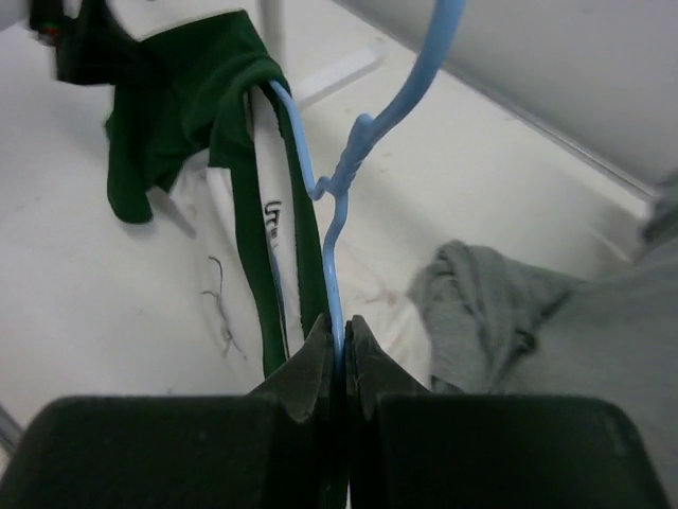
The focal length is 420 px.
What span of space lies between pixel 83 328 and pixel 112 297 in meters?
0.044

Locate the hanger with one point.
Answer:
(408,90)

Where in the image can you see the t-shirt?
[175, 106]

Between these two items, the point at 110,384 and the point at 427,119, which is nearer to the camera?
the point at 110,384

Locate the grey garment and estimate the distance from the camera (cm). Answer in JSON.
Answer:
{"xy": [482, 308], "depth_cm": 46.4}

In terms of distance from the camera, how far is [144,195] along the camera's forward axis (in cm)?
46.5

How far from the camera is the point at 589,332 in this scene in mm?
388

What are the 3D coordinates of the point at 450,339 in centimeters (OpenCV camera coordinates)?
(11.5, 8.9, 45.1)

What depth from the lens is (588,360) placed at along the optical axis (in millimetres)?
358

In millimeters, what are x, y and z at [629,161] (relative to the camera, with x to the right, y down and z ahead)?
(421, -141, 607)

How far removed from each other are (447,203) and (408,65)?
0.780ft

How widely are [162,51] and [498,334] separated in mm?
411

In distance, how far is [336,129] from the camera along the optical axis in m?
0.577

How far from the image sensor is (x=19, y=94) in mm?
561

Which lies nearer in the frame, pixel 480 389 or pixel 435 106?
pixel 480 389

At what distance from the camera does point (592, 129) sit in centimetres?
60.9

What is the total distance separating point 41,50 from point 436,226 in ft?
2.003

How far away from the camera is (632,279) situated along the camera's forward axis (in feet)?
1.265

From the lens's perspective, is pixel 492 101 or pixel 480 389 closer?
pixel 480 389

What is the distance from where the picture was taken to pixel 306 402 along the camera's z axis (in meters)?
0.073
